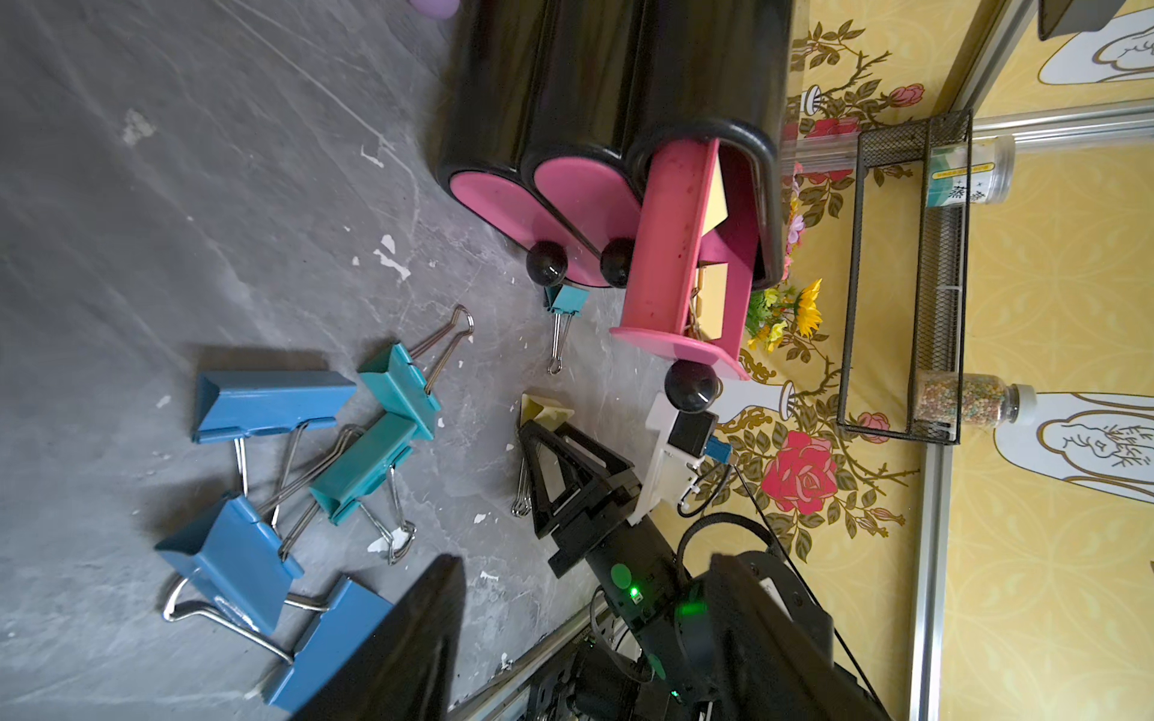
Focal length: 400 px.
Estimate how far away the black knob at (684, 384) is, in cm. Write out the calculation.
Real span: about 3.1 cm
Edge pixels: (665, 380), (719, 394)
Apparent span = sqrt((719 - 665)^2 + (394 - 380)^2) = 56 px
Depth = focal length * real span / apparent span = 400 * 3.1 / 56 = 22.1 cm
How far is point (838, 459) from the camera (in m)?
0.656
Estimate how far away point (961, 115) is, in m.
0.585
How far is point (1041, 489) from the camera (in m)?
0.546
